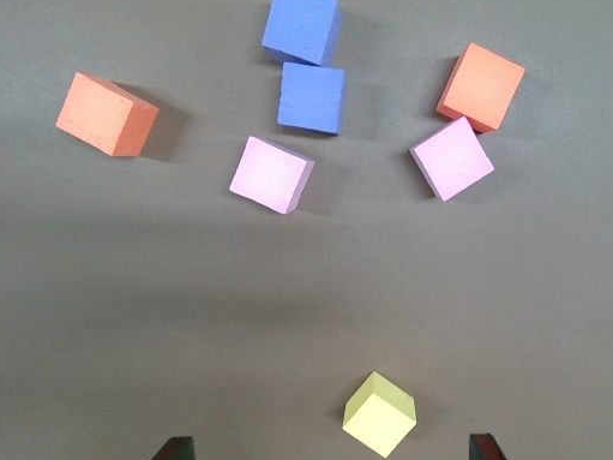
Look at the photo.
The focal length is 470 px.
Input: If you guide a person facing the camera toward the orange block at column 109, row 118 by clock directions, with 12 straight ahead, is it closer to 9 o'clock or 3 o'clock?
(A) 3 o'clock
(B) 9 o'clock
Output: (A)
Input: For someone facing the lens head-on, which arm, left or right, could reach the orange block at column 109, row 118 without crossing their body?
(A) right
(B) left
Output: (A)
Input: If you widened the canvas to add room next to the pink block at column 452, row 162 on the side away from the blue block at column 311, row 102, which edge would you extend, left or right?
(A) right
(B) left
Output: (A)
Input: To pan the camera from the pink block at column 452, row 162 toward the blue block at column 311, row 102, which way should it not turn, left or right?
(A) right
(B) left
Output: (A)
